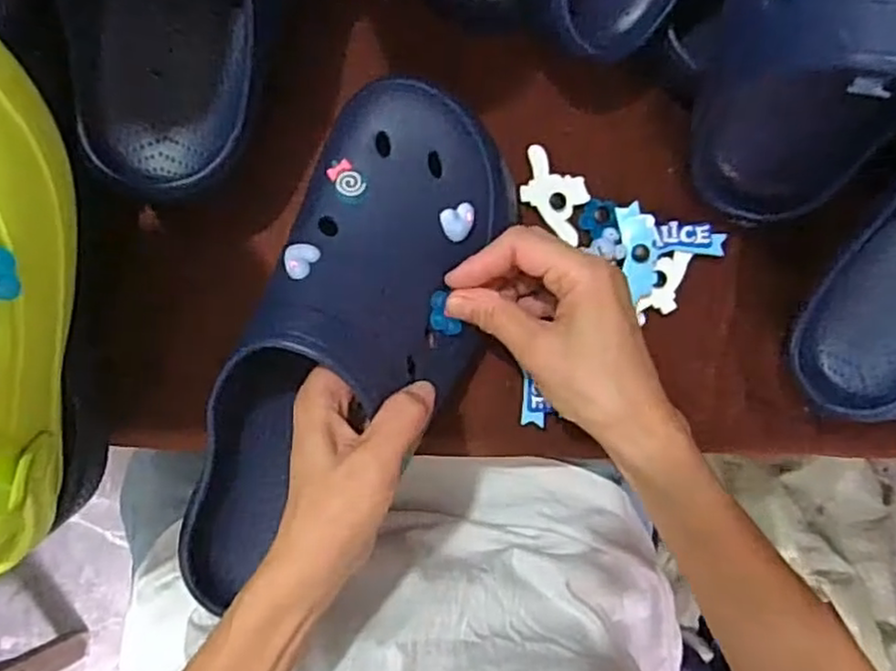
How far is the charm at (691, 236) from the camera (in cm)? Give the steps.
Edges: (655, 236), (726, 241)
True span ≈ 4.3 cm
Span in pixels = √((726 - 655)² + (241 - 236)²) = 71 px
Focal length ≈ 700 px
Depth = focal length × true span / span in pixels = 700 × 4.3 / 71 = 42.4 cm
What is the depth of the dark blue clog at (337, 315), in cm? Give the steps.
Edges: (452, 98), (215, 615)
True span ≈ 29.5 cm
Span in pixels = √((452 - 215)² + (615 - 98)²) = 569 px
Depth = focal length × true span / span in pixels = 700 × 29.5 / 569 = 36.3 cm
